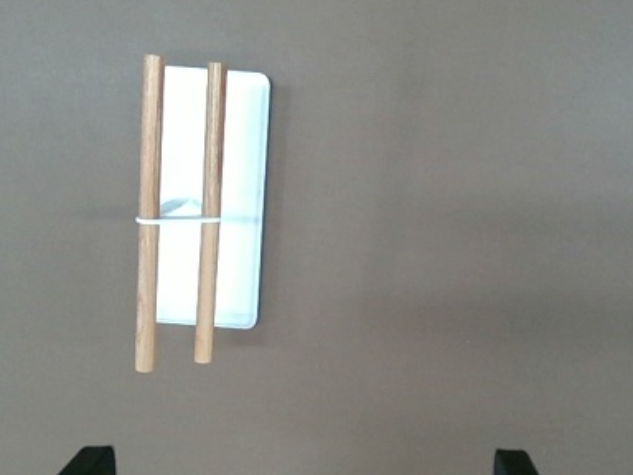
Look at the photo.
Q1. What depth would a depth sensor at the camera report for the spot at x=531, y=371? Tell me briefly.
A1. 24.7 inches from the camera.

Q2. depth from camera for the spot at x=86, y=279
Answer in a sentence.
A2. It's about 24.8 inches away.

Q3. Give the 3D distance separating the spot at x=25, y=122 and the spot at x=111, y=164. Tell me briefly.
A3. ~3.5 inches

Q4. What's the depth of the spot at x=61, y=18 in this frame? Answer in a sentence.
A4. It's 23.4 inches away.

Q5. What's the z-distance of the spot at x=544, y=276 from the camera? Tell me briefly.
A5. 24.1 inches, roughly.

